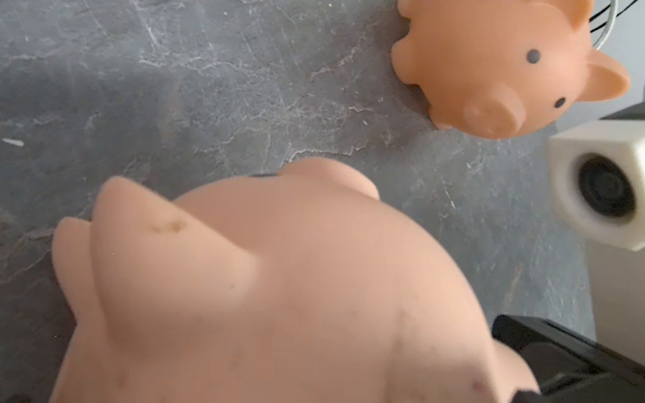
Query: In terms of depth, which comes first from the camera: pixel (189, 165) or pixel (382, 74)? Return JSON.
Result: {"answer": "pixel (189, 165)"}
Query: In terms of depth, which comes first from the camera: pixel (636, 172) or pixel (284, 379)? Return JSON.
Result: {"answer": "pixel (284, 379)"}
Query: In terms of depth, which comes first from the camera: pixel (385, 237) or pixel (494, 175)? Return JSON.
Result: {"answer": "pixel (385, 237)"}
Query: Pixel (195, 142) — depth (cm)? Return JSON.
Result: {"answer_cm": 18.3}
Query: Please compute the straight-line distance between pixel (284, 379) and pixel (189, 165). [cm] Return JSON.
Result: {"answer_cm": 11.2}
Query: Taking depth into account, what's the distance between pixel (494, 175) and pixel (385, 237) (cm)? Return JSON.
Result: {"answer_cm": 34.9}
